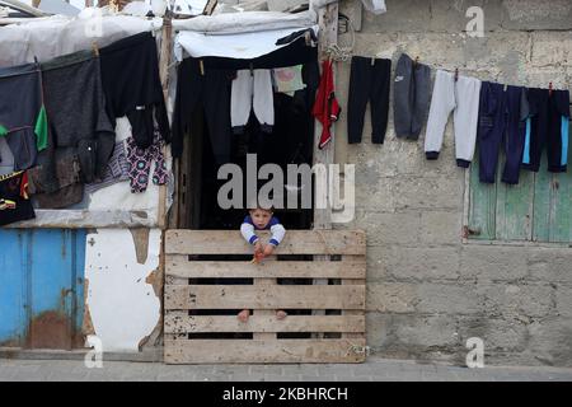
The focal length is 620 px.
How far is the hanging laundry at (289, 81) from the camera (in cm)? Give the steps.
Opposite edges: (275, 89), (305, 84)
Physical size: about 27.6 cm
Size in pixels = sqrt((305 - 275)^2 + (89 - 84)^2) = 30 px
Distance from the camera = focal length * physical size / size in pixels = 620 * 27.6 / 30 = 570.4 cm
